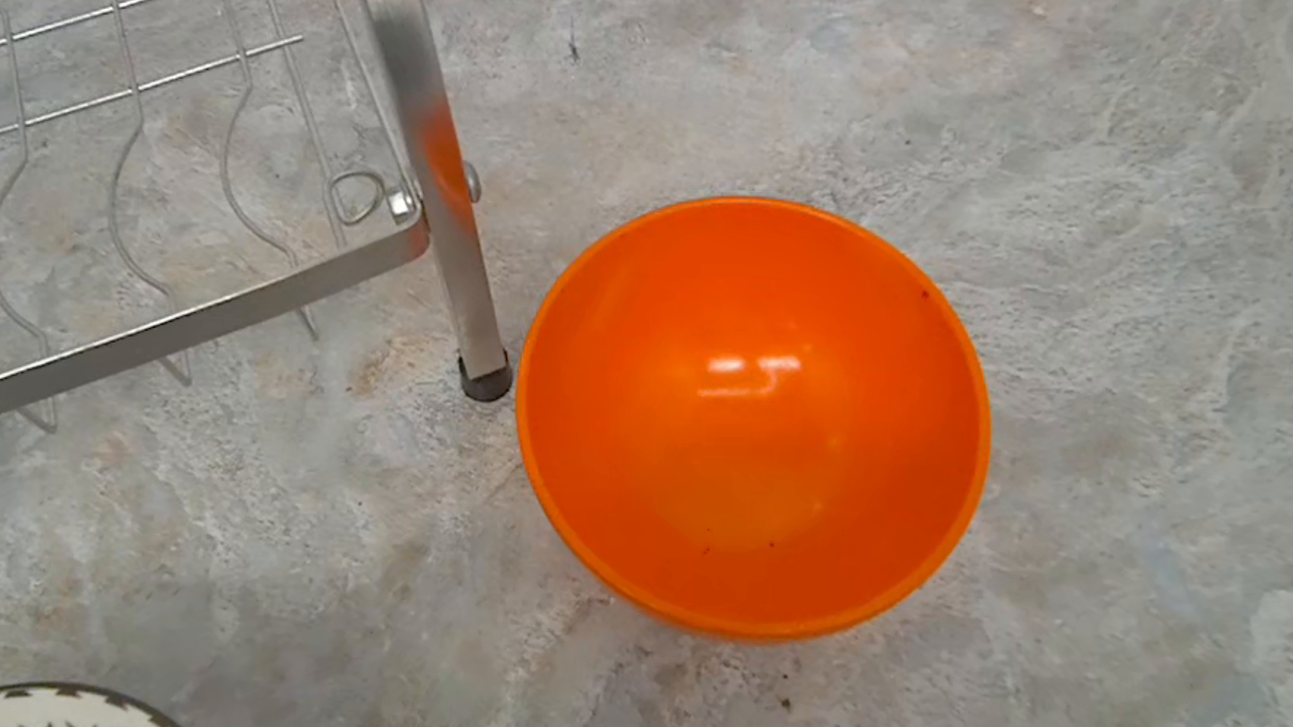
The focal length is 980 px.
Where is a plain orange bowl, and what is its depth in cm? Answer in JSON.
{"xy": [757, 427], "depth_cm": 27.0}
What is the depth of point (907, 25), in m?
0.377
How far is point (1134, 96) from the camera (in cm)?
35.8
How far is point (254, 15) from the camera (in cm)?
38.9
